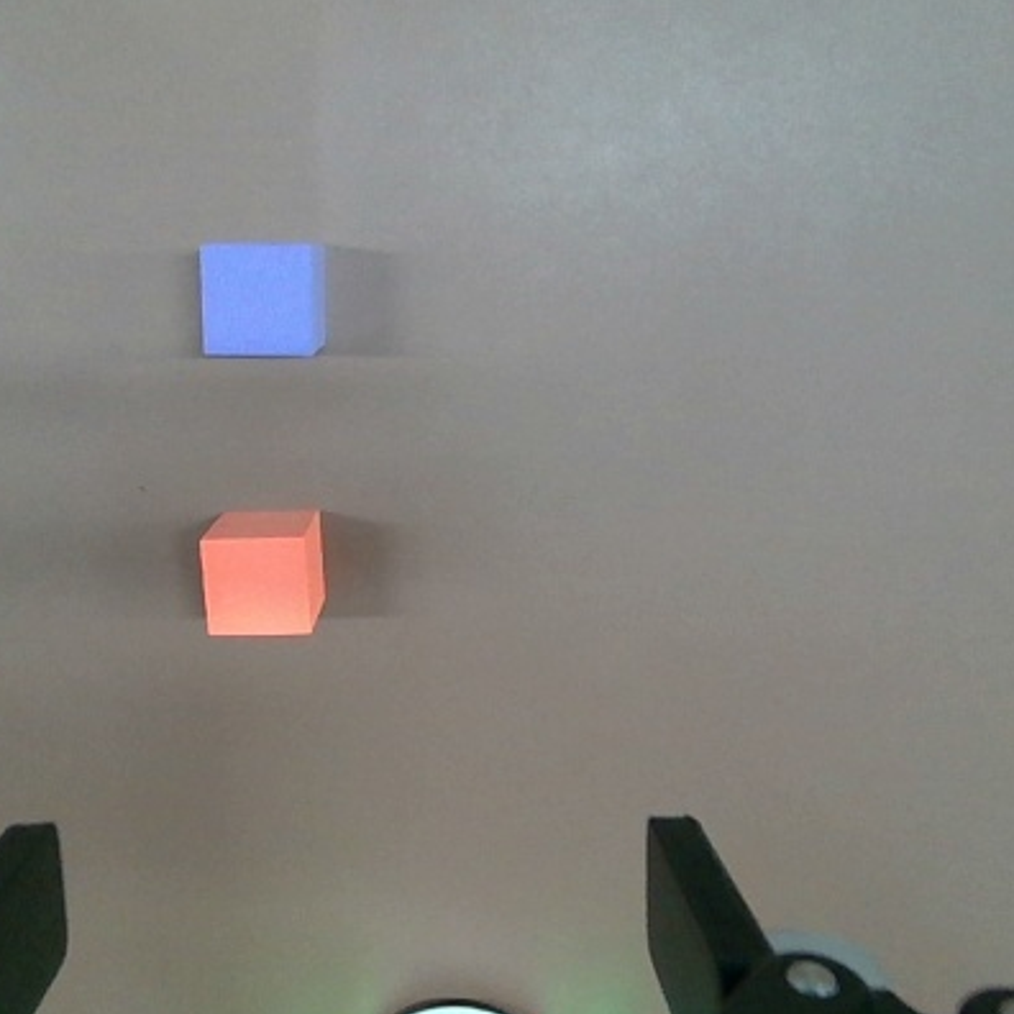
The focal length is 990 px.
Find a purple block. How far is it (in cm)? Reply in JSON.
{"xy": [265, 295], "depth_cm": 53.5}
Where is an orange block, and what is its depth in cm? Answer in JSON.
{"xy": [265, 572], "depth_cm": 57.8}
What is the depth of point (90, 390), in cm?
61.6
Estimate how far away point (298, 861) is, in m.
0.692
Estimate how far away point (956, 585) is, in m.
0.619
